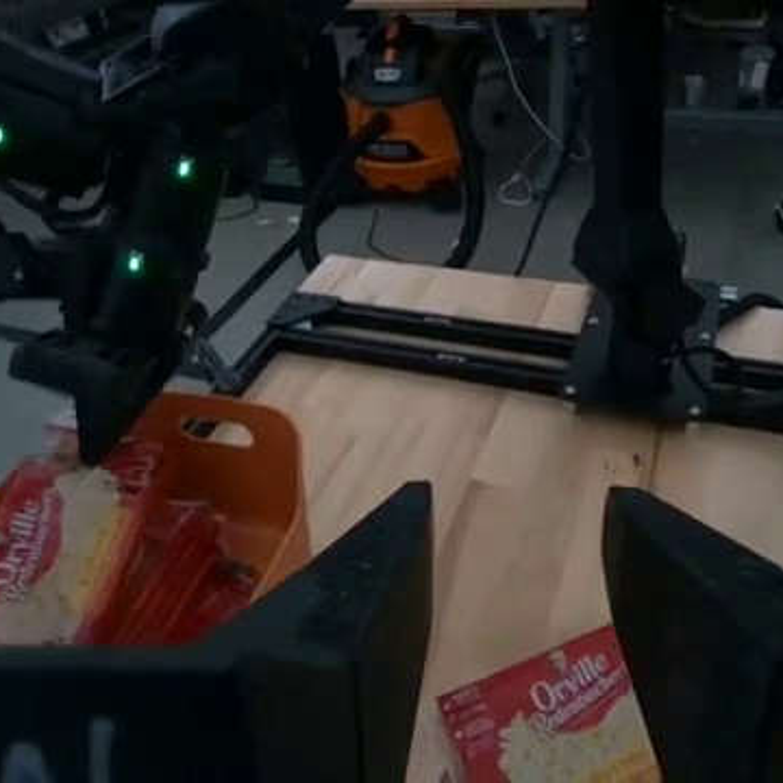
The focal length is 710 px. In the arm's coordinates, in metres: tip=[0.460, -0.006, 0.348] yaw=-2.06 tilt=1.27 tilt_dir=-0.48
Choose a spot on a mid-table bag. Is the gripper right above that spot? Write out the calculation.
Mid-table bag: pixel (557, 707)
Spot straight below the gripper: below the picture
Gap right in the picture ~ 0.031 m
Gap up in the picture ~ 0.155 m
Picture right, in the arm's axes = (cos(yaw), sin(yaw)) = (cos(-2.06), sin(-2.06)) = (-0.470, -0.883)
Picture up, in the arm's axes = (-sin(yaw), cos(yaw)) = (0.883, -0.470)
Move = gap right * picture right + gap up * picture up = 0.031 * (-0.470, -0.883) + 0.155 * (0.883, -0.470) = (0.122, -0.100) m
Goal = tip + move = (0.460, -0.006) + (0.122, -0.100) = (0.582, -0.106) m
Distance to move = sqrt(0.122**2 + (-0.100)**2) = 0.158 m
Lined up (within 0.02 m)? 0.158 >= 0.02, so no
